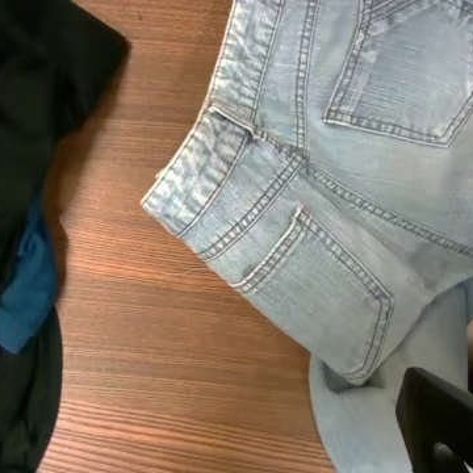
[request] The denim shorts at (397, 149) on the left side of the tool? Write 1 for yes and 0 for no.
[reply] 0
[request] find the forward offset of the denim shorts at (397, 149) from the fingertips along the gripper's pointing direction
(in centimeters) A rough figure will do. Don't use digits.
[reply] twenty-seven centimetres
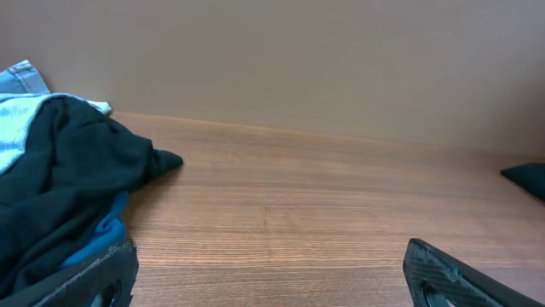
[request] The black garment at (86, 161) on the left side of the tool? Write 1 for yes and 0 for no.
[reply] 1
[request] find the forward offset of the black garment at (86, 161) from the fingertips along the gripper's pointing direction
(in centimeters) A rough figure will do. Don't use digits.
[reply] nineteen centimetres
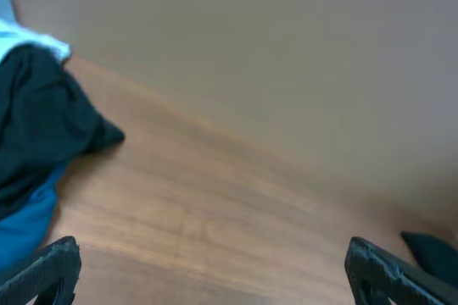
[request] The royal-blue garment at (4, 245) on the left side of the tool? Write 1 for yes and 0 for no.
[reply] 1
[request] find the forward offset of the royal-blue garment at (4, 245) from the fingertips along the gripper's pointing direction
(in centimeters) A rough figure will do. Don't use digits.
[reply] eleven centimetres
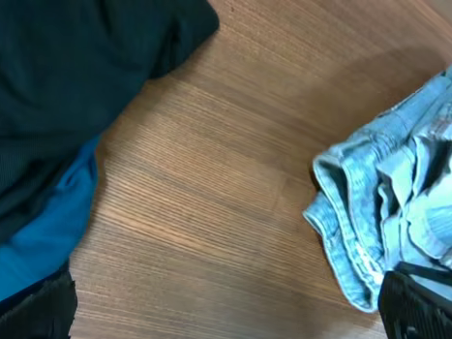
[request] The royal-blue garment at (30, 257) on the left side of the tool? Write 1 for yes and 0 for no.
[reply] 1
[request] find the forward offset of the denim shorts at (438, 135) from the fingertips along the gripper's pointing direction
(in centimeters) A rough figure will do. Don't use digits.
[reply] twenty-one centimetres
